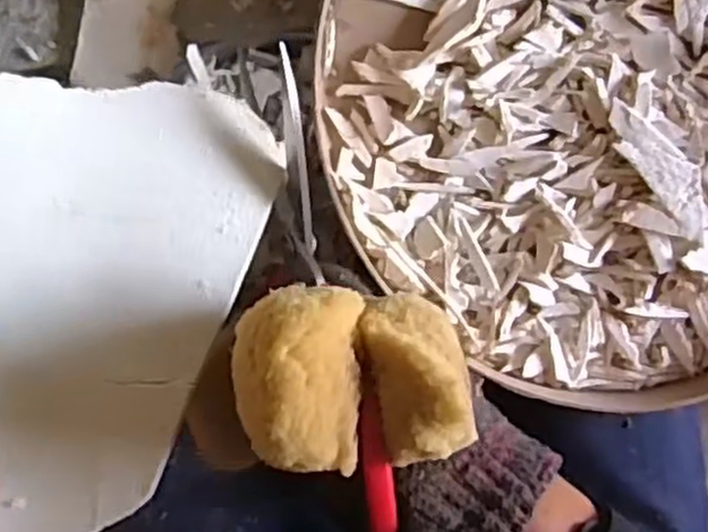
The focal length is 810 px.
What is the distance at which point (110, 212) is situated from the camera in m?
0.30

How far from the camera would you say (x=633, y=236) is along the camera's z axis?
409 mm

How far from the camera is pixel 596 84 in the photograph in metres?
0.39

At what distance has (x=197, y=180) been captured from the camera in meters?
0.31

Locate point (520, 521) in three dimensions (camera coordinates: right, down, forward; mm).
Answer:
(60, 90, 286)

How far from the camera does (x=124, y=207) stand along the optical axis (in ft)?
0.99

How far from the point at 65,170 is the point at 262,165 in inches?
2.66

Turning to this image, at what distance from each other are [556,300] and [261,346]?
0.669 feet

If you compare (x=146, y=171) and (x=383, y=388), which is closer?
(x=383, y=388)

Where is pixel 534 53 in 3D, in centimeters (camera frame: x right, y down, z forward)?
(8.9, -10.4, 38.6)

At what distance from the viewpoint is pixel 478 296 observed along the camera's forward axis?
40.9 centimetres

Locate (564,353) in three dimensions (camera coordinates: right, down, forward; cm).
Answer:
(10.9, 4.5, 40.8)

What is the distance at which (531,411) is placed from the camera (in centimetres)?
40.1

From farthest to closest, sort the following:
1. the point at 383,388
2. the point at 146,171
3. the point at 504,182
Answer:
the point at 504,182 > the point at 146,171 > the point at 383,388

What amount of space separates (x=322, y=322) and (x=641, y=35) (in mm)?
242

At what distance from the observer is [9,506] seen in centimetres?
30.6

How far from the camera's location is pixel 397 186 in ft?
1.32

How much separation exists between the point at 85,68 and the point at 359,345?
0.21 metres

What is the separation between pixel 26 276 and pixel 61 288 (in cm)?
1.2

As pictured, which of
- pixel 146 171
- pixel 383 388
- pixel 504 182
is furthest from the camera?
pixel 504 182

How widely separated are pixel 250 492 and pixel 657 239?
0.25 m

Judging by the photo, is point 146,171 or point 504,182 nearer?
point 146,171
